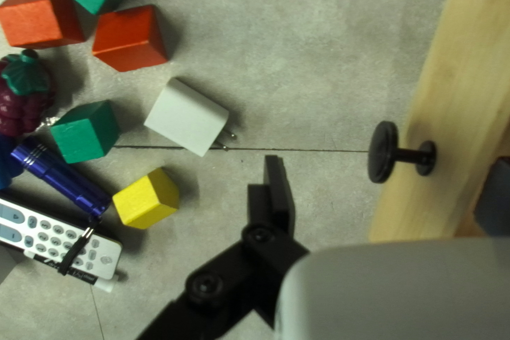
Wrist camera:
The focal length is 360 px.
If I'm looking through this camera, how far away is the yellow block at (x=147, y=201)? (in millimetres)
~292mm

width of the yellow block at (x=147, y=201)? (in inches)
~2.1in

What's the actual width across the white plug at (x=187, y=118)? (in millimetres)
~52mm

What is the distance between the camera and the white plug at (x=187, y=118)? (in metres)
~0.271m

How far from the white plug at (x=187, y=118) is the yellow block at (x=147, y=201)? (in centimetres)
~7.7cm

